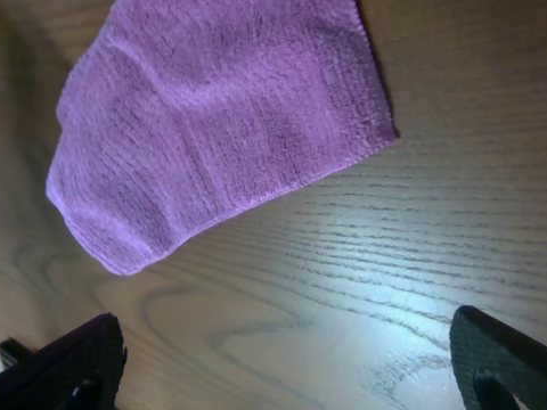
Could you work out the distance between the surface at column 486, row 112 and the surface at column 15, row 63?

approximately 43.4 centimeters

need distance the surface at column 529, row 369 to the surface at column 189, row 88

approximately 21.5 centimeters

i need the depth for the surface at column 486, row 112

approximately 15.0 centimeters

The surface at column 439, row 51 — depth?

approximately 15.4 centimeters

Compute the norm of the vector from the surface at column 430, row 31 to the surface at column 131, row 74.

approximately 18.6 centimeters

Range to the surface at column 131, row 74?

approximately 24.7 centimeters

